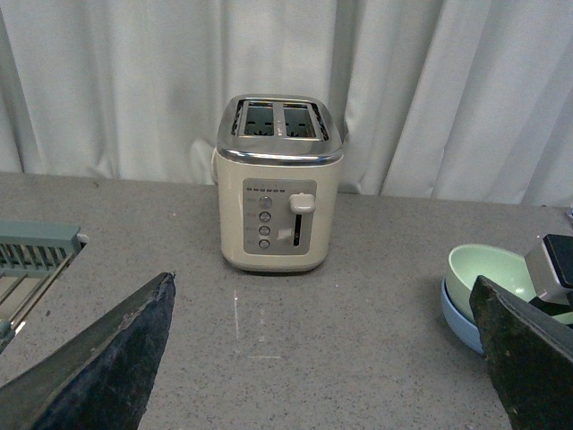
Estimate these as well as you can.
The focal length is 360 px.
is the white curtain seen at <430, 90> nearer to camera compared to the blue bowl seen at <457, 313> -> No
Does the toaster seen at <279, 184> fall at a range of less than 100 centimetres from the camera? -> Yes
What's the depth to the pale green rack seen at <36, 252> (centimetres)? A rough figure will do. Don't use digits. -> Fifty-six centimetres
